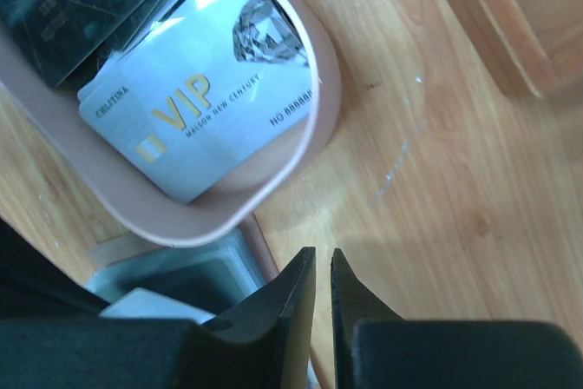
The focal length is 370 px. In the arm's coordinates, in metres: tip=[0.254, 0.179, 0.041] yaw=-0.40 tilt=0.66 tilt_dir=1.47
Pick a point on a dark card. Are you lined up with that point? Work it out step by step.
Dark card: pixel (59, 28)
Going straight down, the gripper lands at: (333, 238)
Error right in the image ≈ -0.102 m
Error up in the image ≈ 0.087 m
Image right, in the arm's axes = (cos(yaw), sin(yaw)) = (cos(-0.40), sin(-0.40)) = (0.921, -0.389)
Image up, in the arm's axes = (-sin(yaw), cos(yaw)) = (0.389, 0.921)
Move = error right * image right + error up * image up = -0.102 * (0.921, -0.389) + 0.087 * (0.389, 0.921) = (-0.060, 0.120) m
Goal = tip + move = (0.254, 0.179) + (-0.060, 0.120) = (0.194, 0.299) m
Length of the move = sqrt((-0.060)^2 + 0.120^2) = 0.134 m
Lined up (within 0.02 m)? 0.134 >= 0.02, so no
